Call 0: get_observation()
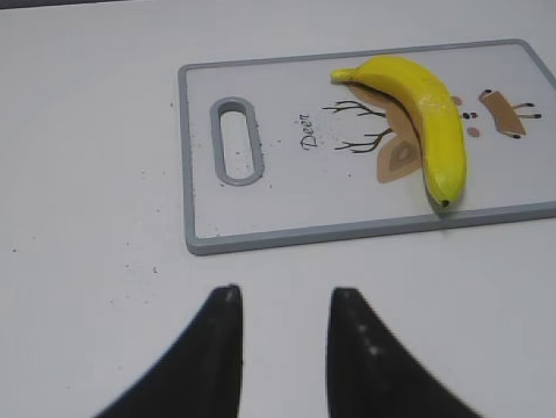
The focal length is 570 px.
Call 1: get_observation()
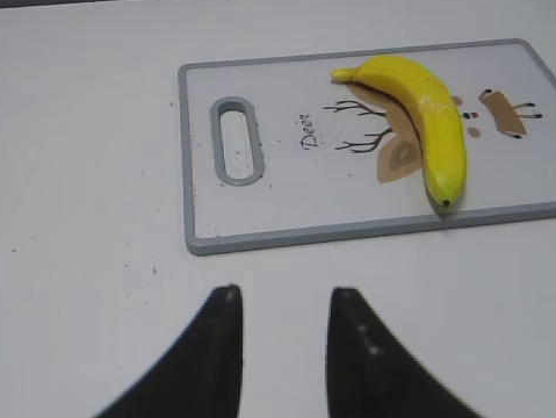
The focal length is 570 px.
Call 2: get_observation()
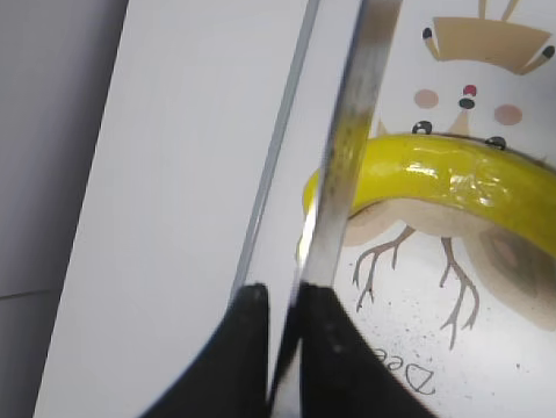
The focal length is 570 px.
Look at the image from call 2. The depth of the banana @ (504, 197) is 27 cm.
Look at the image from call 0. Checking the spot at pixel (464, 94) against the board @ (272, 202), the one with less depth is the board @ (272, 202).
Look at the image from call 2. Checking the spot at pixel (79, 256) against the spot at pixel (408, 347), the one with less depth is the spot at pixel (408, 347).
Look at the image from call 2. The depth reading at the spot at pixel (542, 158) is 29 cm.
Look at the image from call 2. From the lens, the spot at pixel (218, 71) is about 38 cm away.
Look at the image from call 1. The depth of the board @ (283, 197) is 45 cm.
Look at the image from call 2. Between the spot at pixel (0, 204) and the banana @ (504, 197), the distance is 34 cm.
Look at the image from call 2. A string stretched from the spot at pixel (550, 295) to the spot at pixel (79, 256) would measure 32 cm.
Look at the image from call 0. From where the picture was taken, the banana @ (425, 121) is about 47 cm away.
